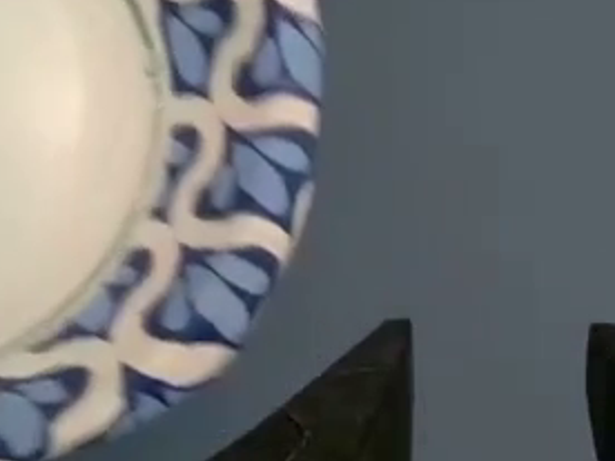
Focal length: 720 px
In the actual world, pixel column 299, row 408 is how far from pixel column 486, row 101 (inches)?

6.0

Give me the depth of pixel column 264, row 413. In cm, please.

17.0

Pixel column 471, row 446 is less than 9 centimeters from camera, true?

no

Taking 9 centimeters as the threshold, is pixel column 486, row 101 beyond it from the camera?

yes

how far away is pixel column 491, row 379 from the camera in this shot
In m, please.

0.195

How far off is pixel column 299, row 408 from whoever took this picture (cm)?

7.7

